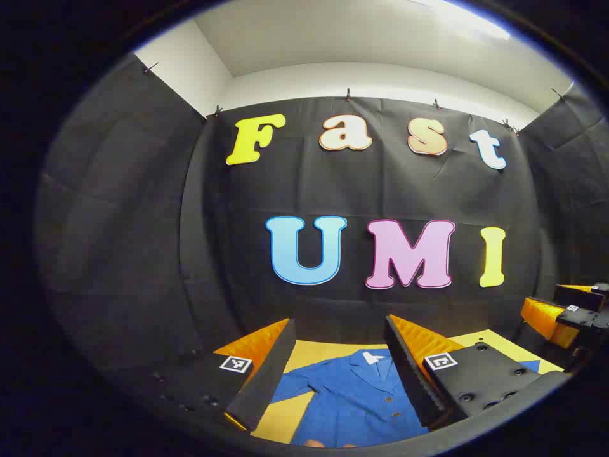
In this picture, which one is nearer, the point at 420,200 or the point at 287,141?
the point at 420,200

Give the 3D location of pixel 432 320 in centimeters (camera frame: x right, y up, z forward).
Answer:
(54.1, -45.8, 66.5)

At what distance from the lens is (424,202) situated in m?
0.698

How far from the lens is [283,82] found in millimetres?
931

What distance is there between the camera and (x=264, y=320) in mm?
871

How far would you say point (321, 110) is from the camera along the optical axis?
0.849m

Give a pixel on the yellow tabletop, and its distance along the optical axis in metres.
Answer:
[317, 349], 0.685 metres

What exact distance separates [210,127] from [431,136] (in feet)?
3.846

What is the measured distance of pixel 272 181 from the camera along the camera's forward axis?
0.878 metres

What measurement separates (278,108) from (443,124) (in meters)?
0.845

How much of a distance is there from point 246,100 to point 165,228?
0.931 m

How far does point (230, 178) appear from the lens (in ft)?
3.026

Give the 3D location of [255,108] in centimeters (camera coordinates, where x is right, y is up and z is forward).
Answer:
(-30.6, 76.7, 94.3)

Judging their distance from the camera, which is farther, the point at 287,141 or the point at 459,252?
the point at 287,141

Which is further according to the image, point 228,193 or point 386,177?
point 228,193

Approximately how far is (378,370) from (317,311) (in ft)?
1.308

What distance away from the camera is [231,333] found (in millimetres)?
877

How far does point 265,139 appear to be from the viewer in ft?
2.967
